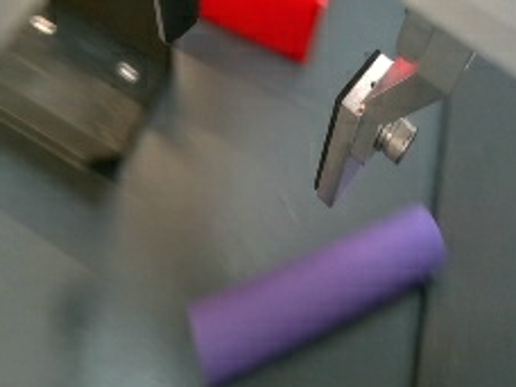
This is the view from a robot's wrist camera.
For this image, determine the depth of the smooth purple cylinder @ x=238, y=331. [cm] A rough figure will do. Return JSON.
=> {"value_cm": 17}
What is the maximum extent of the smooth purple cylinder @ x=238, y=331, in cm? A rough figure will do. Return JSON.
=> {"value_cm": 15}
